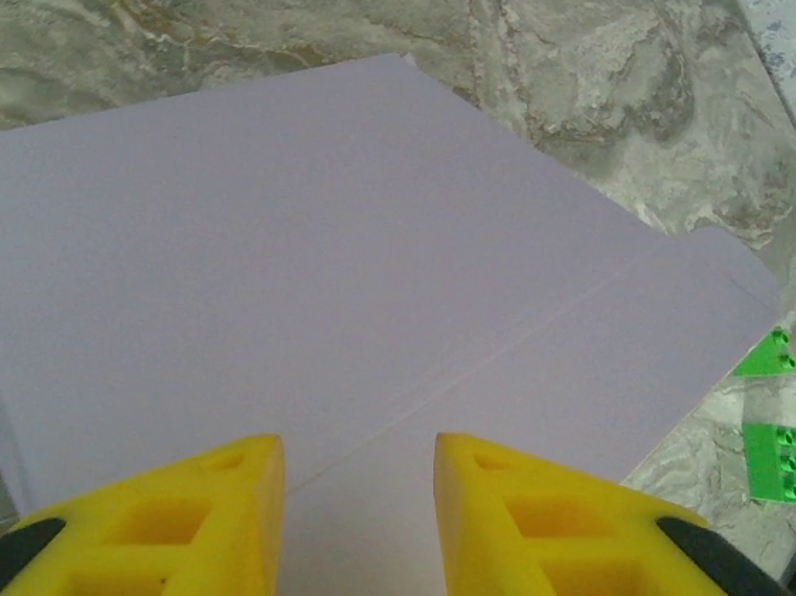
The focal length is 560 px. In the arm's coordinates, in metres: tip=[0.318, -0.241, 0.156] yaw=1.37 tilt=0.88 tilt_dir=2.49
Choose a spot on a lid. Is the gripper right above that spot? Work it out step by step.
Lid: pixel (272, 242)
Spot straight below the gripper: (295, 460)
Offset right in the picture ≈ 0.002 m
Offset up in the picture ≈ 0.059 m
Picture right, in the arm's axes = (cos(yaw), sin(yaw)) = (cos(1.37), sin(1.37)) = (0.199, 0.980)
Picture up, in the arm's axes = (-sin(yaw), cos(yaw)) = (-0.980, 0.199)
Move = offset right × picture right + offset up × picture up = 0.002 × (0.199, 0.980) + 0.059 × (-0.980, 0.199) = (-0.057, 0.014) m
Goal = tip + move = (0.318, -0.241) + (-0.057, 0.014) = (0.261, -0.227) m
Distance to move = √((-0.057)² + 0.014²) = 0.059 m
Lined up (within 0.02 m)? 0.059 ≥ 0.02, so no
